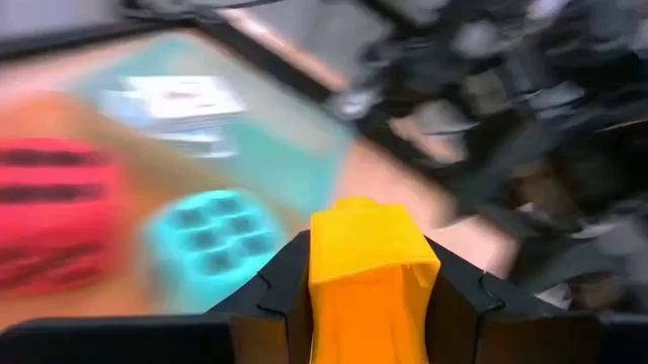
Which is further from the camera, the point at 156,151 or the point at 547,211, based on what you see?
the point at 156,151

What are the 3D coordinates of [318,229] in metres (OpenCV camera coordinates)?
(-0.002, 0.013, 0.096)

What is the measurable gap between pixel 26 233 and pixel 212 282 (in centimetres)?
10.4

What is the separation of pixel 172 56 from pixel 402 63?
31.9 cm

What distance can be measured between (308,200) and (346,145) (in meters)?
0.157

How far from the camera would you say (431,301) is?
0.080m

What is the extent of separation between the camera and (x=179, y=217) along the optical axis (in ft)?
0.717

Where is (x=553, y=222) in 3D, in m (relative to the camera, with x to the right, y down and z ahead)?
(0.142, 0.023, 0.204)

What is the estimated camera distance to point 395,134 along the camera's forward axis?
0.573 m

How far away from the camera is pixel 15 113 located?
0.809ft

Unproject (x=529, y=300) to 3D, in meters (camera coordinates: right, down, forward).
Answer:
(0.038, 0.022, 0.062)

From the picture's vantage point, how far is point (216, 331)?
0.035 metres

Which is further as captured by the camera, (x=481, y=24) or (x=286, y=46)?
(x=286, y=46)

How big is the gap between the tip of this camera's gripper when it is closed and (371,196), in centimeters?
35.8

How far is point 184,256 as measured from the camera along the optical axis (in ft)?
0.666

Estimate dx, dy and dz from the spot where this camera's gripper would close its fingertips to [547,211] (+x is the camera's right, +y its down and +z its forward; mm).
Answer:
(129, -3, 96)

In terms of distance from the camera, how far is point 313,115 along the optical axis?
52.6 centimetres

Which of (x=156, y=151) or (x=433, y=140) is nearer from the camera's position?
(x=156, y=151)

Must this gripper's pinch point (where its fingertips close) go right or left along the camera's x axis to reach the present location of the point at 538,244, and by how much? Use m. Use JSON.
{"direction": "right", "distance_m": 0.121}

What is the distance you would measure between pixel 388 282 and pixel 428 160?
523mm

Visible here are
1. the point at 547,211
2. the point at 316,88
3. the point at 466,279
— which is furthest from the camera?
the point at 316,88

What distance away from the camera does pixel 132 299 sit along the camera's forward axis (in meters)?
0.248

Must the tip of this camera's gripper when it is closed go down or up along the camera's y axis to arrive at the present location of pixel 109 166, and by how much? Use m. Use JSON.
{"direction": "up", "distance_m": 0.033}

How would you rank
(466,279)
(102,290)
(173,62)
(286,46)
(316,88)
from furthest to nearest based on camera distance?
(286,46) > (316,88) > (173,62) > (102,290) > (466,279)

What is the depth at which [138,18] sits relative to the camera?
47.3 centimetres

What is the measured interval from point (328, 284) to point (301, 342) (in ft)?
0.048

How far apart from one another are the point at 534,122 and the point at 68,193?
11.00 inches
